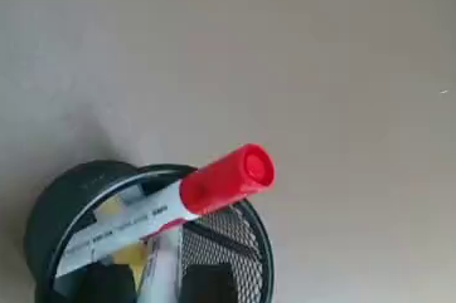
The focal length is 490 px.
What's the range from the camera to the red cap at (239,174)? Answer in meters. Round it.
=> 0.14 m
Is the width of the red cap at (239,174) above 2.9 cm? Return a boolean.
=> false
